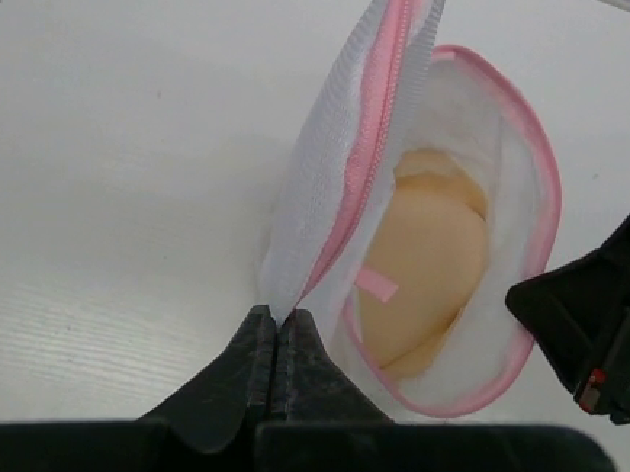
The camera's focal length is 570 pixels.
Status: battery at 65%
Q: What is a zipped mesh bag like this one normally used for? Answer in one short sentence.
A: It protects delicate clothes in the washing machine.
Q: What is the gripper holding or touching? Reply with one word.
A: Bag
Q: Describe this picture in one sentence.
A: A black gripper is at an open white mesh bag with pink trim, which has a smooth peach-coloured item inside and sits on a white surface.
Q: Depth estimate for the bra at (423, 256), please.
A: 14.6 inches
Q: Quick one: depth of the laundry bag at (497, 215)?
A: 14.4 inches
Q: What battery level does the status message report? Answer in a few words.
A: 65%
